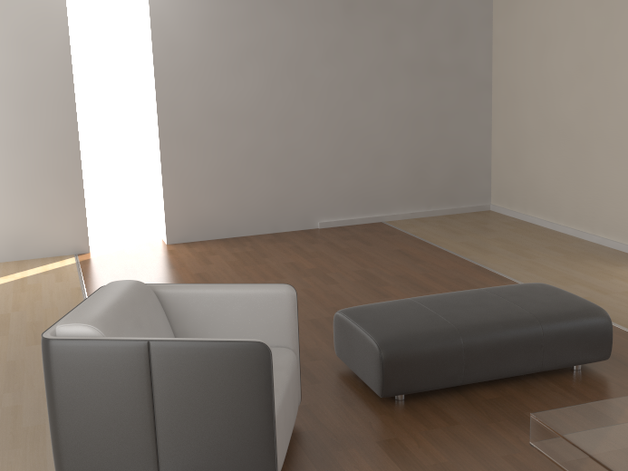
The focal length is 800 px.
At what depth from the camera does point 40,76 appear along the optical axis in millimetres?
6766

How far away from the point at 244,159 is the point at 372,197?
1.38 m

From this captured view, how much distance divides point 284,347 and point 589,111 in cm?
430

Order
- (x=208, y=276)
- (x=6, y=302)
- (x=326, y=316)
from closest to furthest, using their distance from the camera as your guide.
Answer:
(x=326, y=316) < (x=6, y=302) < (x=208, y=276)

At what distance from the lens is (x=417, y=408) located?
386 cm

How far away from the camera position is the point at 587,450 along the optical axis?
9.25ft

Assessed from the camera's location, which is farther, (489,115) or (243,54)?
(489,115)

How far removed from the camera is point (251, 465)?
3.03 m

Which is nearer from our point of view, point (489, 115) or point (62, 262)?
point (62, 262)

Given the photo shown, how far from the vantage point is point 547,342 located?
406cm

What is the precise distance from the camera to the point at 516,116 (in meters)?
7.85

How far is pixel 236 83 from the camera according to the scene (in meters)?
7.34

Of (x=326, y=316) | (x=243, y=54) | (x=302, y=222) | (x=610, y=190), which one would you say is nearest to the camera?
(x=326, y=316)

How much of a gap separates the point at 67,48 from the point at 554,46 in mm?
4254

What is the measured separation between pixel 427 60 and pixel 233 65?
195 centimetres

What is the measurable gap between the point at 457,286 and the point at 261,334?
8.18 ft

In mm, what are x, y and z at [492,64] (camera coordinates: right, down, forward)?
(1785, -1714, 8156)

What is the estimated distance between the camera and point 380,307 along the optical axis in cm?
428

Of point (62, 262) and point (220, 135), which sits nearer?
point (62, 262)

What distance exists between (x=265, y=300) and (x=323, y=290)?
222 cm

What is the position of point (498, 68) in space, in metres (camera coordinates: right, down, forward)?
(1.83, -1.66, 8.06)

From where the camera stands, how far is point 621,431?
2.95 metres

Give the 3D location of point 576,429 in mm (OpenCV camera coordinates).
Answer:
(944, 700, 2971)
